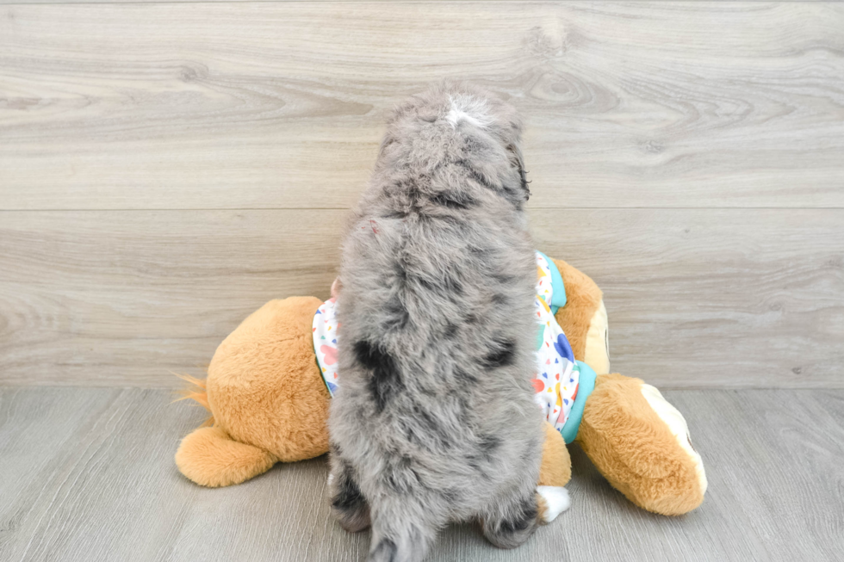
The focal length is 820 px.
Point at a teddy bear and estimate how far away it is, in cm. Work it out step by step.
Position in the image: (585, 411)
Edges: (189, 390), (684, 420)
Apparent size = √((684 − 189)² + (420 − 390)²) = 496 px
Physical size ≈ 36.0 cm
Distance from the camera = focal length × physical size ÷ apparent size = 820 × 36.0 ÷ 496 = 59.5 cm
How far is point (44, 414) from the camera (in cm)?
69.1
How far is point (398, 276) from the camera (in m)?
0.477
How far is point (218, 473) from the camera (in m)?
0.595
